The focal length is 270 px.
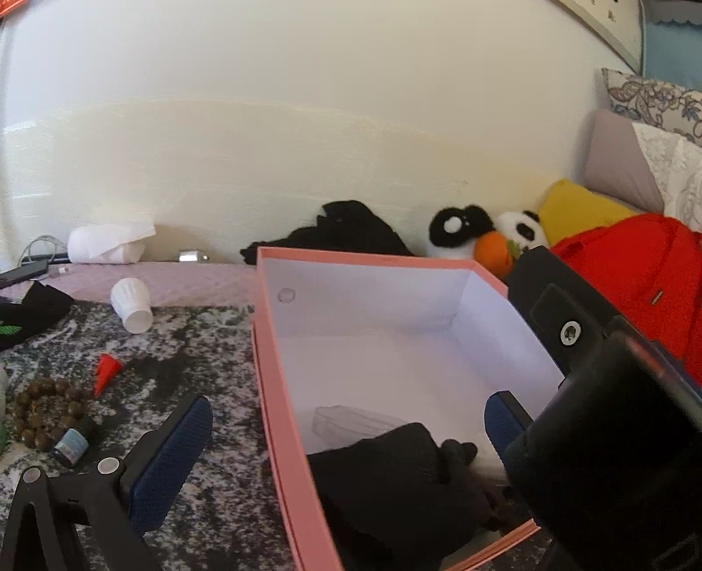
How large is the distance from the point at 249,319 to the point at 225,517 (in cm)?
28.3

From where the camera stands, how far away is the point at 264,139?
52.3cm

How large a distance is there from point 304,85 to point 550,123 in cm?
69.3

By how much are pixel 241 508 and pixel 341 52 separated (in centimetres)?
73.0

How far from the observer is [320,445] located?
264 millimetres

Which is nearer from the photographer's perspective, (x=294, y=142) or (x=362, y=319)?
(x=362, y=319)

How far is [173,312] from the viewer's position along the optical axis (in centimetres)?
38.9

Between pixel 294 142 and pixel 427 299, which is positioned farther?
pixel 294 142

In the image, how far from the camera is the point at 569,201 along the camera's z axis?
629 millimetres

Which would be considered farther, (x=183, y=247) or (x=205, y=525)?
(x=183, y=247)

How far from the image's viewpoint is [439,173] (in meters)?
0.639

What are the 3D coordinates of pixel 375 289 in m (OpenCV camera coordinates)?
(0.039, -0.009, 0.388)

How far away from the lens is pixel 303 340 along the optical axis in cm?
39.6

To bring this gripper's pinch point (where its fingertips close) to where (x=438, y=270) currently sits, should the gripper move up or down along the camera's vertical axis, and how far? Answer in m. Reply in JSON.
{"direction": "up", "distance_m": 0.071}

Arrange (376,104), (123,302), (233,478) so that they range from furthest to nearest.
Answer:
(376,104)
(123,302)
(233,478)

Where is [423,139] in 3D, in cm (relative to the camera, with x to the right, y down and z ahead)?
(17.5, -35.4, 58.8)

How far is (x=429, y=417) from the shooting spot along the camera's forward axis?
0.316 meters

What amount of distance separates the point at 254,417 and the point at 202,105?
56.7cm

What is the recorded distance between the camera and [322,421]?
0.291 meters

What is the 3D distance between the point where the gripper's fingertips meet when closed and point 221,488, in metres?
0.184

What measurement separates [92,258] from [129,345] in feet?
1.016

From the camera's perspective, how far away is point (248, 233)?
2.025ft

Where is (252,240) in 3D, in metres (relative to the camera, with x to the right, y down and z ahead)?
(-0.206, -0.124, 0.627)

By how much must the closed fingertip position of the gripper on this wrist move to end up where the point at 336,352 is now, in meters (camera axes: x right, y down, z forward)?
(-0.013, 0.040, 0.260)

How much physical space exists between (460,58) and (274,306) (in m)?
0.685

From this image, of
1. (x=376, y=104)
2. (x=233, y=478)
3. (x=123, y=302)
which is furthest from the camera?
(x=376, y=104)

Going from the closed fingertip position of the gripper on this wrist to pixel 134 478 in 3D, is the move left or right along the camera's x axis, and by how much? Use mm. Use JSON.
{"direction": "left", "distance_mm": 58}
